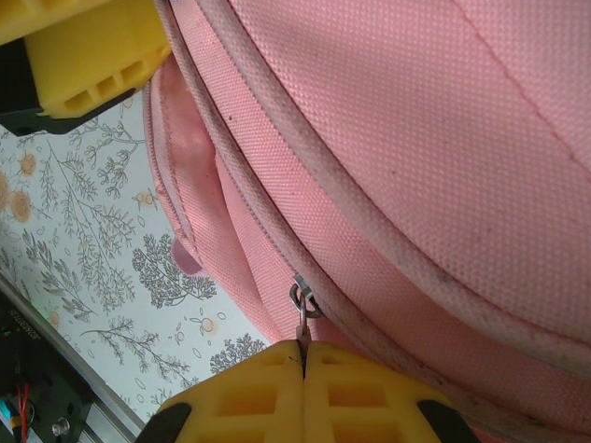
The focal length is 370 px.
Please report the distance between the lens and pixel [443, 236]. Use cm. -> Roughly 6.8 cm from the viewpoint.
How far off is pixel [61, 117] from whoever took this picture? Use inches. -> Its depth is about 5.4 in.
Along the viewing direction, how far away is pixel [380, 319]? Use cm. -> Depth: 8.5 cm.
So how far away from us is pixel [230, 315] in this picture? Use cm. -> Somewhere near 22.9 cm.
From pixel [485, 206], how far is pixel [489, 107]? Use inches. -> About 0.7 in.
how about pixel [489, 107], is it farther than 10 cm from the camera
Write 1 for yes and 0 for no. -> 0
